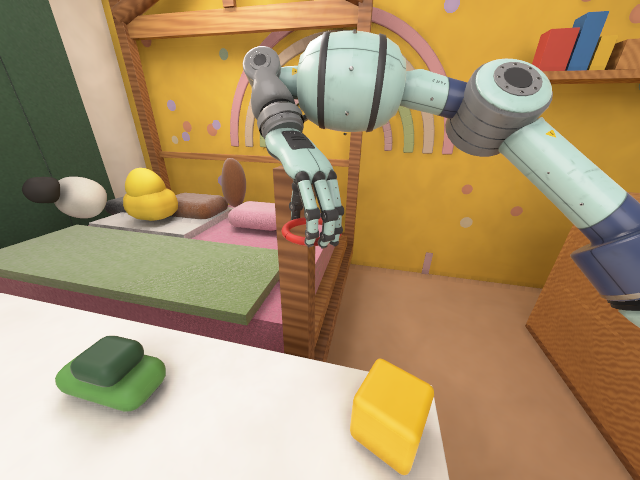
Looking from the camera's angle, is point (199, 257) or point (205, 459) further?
point (199, 257)

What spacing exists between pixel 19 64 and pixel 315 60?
2.341 m

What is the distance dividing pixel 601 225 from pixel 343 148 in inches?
75.25

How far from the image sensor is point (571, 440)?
1087 millimetres

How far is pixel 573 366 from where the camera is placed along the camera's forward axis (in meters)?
1.293

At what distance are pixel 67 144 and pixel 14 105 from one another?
30.4 cm

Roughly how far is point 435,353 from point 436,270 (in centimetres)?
95.2

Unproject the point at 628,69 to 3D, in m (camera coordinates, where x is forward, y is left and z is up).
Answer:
(1.293, -1.611, 0.890)

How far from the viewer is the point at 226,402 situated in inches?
18.03

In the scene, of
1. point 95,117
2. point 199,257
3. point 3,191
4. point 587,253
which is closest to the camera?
point 587,253

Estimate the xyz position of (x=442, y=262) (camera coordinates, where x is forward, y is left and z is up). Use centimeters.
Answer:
(222.8, -110.2, -20.2)

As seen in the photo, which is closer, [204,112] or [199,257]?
[199,257]

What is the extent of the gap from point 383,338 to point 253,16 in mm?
2297

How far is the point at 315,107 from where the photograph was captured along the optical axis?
0.332 m

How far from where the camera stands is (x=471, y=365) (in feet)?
4.670

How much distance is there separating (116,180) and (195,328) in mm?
2044

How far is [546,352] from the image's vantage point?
1.490 m

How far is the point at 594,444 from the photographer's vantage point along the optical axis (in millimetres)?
1075

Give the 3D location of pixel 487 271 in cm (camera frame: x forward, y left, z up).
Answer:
(216.7, -146.6, -27.6)

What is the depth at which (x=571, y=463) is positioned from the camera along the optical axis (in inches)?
39.86

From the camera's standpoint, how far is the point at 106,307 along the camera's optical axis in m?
1.113

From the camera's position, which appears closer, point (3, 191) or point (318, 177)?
point (318, 177)

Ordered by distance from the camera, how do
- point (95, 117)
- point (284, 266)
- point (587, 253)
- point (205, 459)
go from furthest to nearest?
point (95, 117), point (284, 266), point (205, 459), point (587, 253)
